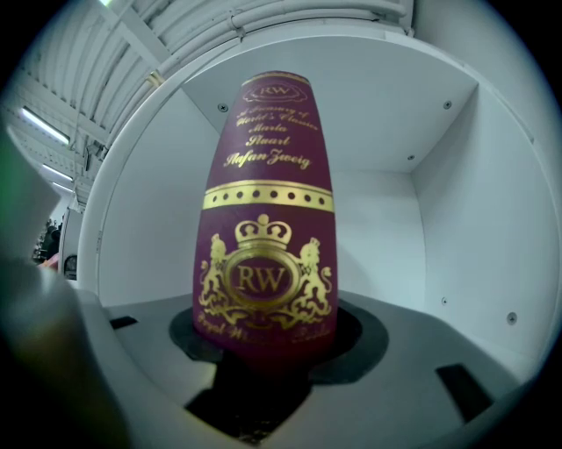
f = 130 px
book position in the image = [268, 219]
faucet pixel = can't see any faucet
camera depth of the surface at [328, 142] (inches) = 8
